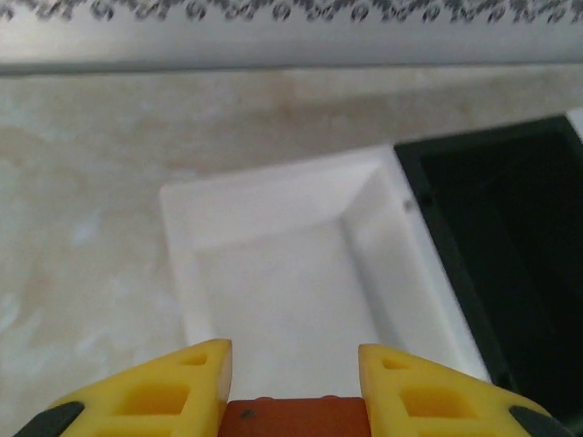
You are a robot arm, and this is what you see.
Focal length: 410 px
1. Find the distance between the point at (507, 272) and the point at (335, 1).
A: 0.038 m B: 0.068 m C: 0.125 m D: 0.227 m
D
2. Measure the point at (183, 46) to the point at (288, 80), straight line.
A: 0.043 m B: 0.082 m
B
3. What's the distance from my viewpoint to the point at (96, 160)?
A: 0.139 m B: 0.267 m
B
